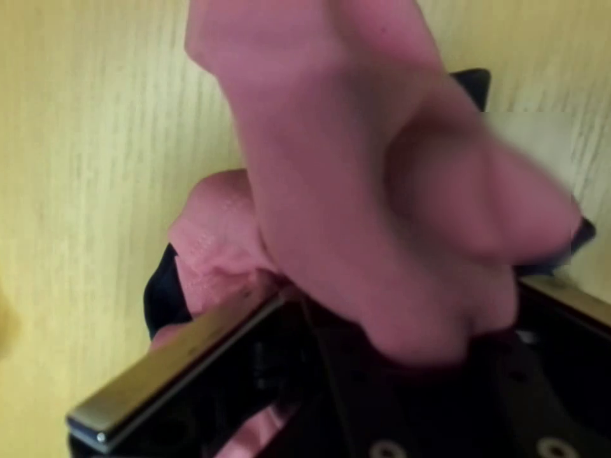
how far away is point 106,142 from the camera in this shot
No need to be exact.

About 213mm

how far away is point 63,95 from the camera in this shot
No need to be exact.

About 209mm

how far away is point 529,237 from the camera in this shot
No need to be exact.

About 131mm

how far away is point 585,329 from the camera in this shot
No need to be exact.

About 109mm

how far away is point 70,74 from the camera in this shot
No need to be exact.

About 206mm

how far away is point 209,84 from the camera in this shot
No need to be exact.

About 201mm

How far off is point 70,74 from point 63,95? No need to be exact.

About 10mm

